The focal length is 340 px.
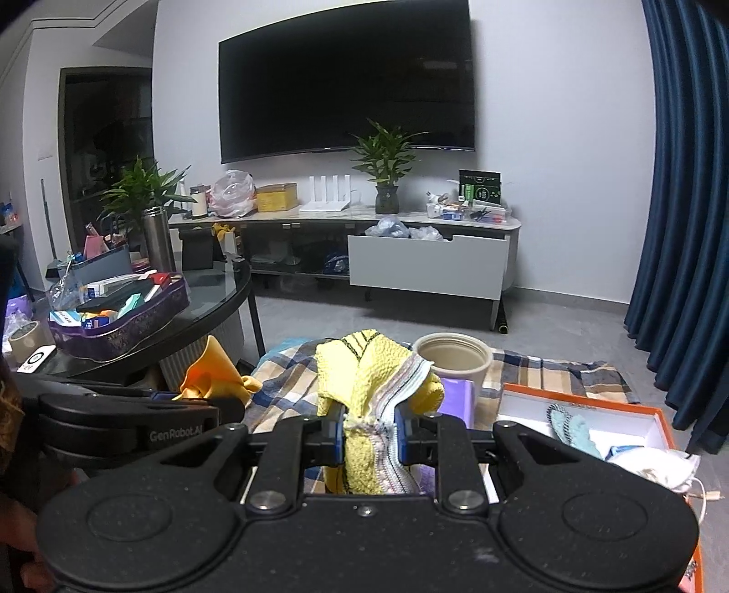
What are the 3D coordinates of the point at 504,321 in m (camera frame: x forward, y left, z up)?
(1.366, -0.589, -0.016)

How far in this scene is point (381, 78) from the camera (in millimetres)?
1271

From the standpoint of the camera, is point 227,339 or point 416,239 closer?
point 227,339

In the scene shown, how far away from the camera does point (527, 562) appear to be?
0.123ft

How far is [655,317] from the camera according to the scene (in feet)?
3.457

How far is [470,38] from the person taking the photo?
1065 millimetres

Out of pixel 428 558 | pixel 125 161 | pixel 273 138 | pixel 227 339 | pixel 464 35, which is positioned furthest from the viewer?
pixel 125 161

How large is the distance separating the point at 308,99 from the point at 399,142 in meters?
0.570

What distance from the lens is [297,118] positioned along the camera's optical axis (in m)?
1.469

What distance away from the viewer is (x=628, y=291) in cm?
137.1

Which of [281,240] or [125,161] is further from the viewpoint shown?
[125,161]

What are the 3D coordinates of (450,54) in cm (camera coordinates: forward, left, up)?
(113.3, -37.2, 117.2)

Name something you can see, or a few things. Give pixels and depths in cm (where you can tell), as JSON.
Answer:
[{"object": "orange-rimmed box", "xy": [592, 424]}, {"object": "cream pot", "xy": [454, 358], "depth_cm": 37.9}]

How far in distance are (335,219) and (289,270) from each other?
36.4 cm

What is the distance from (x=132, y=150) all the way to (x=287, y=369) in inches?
132.54

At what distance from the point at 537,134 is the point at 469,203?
19.57 inches

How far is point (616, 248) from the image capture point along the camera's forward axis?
131.1 cm

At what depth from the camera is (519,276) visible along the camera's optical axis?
1565mm
